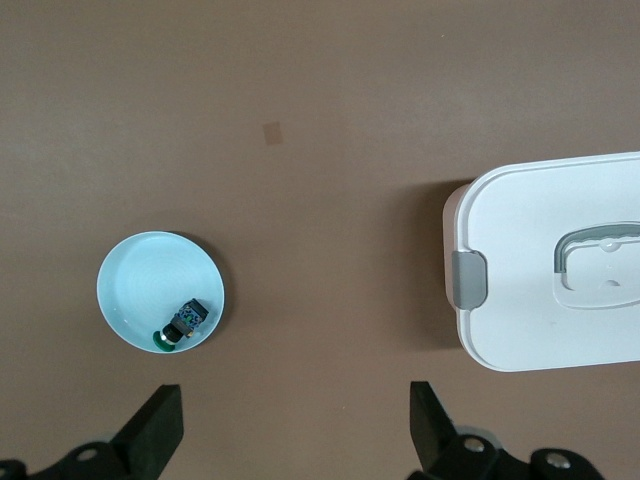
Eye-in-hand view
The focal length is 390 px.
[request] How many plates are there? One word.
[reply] One
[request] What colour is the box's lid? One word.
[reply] White
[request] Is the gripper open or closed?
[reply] The gripper is open.
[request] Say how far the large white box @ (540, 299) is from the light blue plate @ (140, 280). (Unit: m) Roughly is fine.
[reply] 0.54 m
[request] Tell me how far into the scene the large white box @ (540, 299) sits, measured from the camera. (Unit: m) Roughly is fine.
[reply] 0.43 m
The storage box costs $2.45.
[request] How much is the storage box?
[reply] The storage box costs $2.45.
